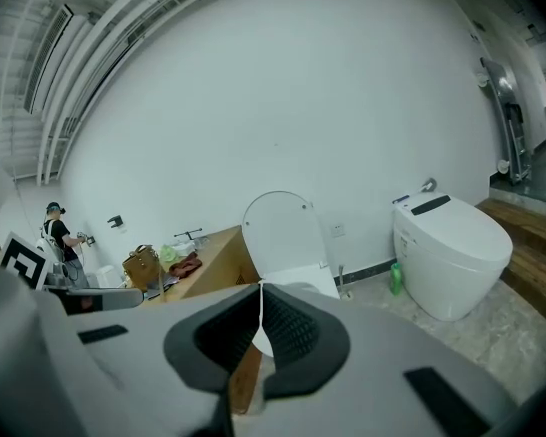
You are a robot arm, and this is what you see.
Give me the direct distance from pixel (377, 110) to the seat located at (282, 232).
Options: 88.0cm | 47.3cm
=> 88.0cm
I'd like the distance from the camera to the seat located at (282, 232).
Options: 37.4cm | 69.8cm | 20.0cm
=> 69.8cm
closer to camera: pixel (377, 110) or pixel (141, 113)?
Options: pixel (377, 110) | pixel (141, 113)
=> pixel (377, 110)
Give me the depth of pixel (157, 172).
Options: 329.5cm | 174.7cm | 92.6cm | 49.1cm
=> 92.6cm
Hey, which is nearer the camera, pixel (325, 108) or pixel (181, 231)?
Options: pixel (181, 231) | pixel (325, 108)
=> pixel (325, 108)
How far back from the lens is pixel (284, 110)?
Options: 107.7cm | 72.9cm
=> 72.9cm
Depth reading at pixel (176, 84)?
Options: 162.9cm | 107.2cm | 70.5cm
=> 70.5cm
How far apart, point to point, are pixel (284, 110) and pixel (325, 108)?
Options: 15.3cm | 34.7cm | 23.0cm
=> 23.0cm
